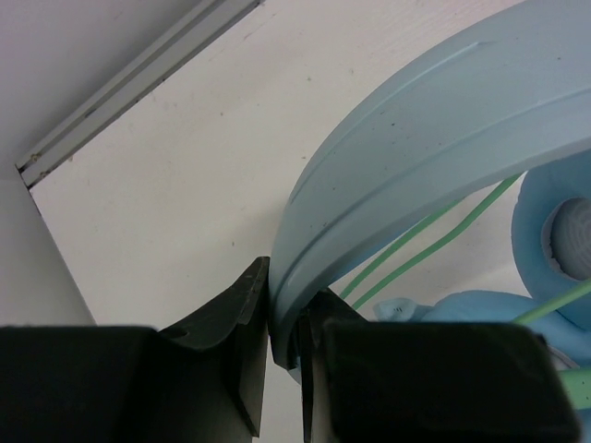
Of the surface at <391, 111> and the surface at <31, 69>, which lies nearer to the camera? Reply in plain English.
=> Closer: the surface at <391, 111>
Camera-to-surface at <297, 165> range? Reply in plain English.
=> Somewhere near 38.5 centimeters.
how much further back is the surface at <58, 268> compared to the surface at <153, 18>
Reply in plain English.
=> Just about 16.8 centimeters.
depth of the surface at <556, 288>
Reply in plain English.
=> Estimated at 16.9 centimeters.
How far from the camera would you say the surface at <315, 249> is? Reply in plain English.
=> The camera is 9.7 centimeters from the surface at <315, 249>.
Estimate how far the surface at <58, 268> lies from the surface at <315, 249> in the physical scene. Reply in plain English.
=> About 63.4 centimeters, straight-line.
Straight-line distance, the surface at <556, 288> to the surface at <31, 69>? Reply in plain English.
=> Close to 53.2 centimeters.
